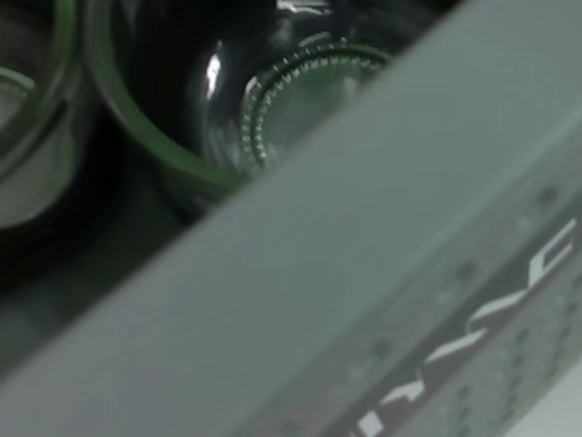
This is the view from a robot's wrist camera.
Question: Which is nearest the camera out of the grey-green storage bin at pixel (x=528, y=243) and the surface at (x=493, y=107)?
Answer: surface at (x=493, y=107)

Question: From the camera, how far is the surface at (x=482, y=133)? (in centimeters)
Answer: 6.3

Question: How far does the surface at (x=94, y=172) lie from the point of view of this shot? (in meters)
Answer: 0.215

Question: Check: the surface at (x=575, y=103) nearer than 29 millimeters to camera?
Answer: nope

